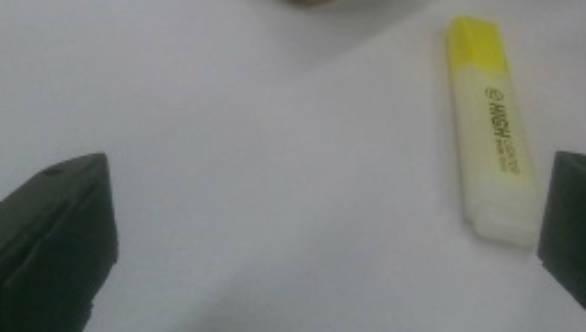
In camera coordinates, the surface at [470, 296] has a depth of 156 mm.
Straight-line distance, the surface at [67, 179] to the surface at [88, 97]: 113 mm.
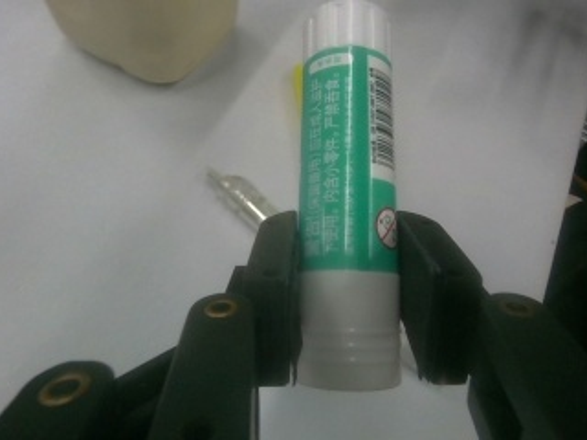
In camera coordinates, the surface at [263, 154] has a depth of 217 mm.
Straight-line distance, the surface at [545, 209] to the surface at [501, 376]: 211 mm.
